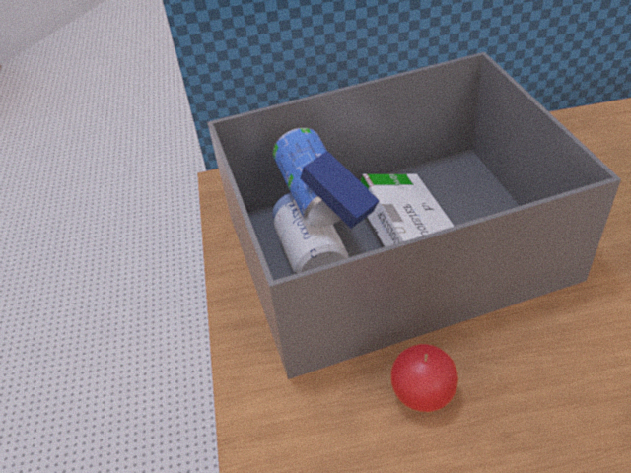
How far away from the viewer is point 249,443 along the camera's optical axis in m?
0.70

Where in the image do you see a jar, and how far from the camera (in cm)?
(306, 238), 80.6 cm

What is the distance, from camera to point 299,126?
878mm

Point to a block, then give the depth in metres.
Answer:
(338, 189), 0.743 metres

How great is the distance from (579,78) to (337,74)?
0.52m

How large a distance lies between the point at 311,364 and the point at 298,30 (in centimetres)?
66.6

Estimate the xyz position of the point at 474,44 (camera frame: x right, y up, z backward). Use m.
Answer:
(0.309, 0.372, -1.243)

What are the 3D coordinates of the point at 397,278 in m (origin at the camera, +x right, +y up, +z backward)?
(0.088, -0.045, -0.687)

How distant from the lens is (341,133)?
91.0 cm

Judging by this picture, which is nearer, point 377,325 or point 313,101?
point 377,325

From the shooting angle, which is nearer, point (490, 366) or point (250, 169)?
point (490, 366)

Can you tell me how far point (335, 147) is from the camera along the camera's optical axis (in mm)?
924

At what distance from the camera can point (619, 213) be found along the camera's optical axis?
897 mm

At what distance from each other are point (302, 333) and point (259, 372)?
3.84 inches

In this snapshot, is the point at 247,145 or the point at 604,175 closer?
the point at 604,175

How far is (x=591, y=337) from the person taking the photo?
758 mm

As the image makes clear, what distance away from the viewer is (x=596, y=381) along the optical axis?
2.353 feet

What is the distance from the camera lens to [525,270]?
757mm

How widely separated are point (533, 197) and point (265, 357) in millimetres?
422
